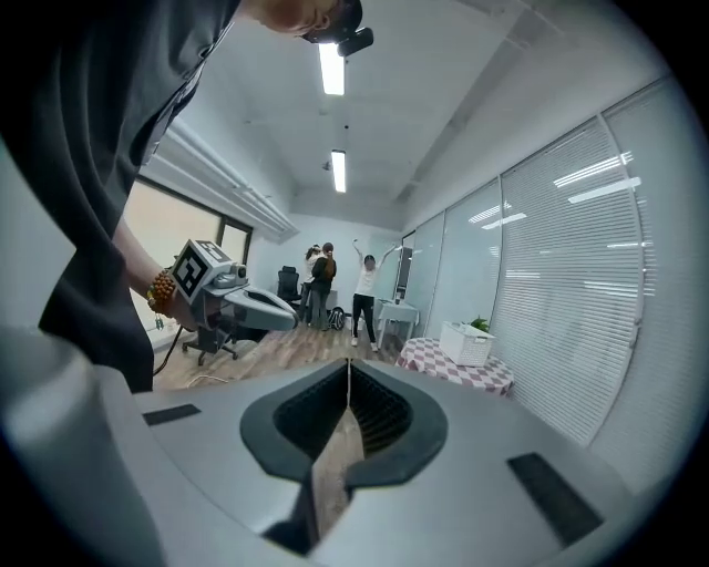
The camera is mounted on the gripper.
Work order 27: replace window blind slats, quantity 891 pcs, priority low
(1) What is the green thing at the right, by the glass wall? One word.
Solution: Plant
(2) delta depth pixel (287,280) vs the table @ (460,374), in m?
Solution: 3.15m.
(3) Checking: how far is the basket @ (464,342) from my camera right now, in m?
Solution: 0.89m.
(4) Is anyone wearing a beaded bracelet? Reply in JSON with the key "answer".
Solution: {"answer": "yes"}
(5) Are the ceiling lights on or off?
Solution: The ceiling lights are on.
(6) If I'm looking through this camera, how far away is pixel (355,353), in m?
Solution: 2.46m.
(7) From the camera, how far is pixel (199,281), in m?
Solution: 0.17m.
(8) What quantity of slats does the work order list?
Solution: 891 pcs
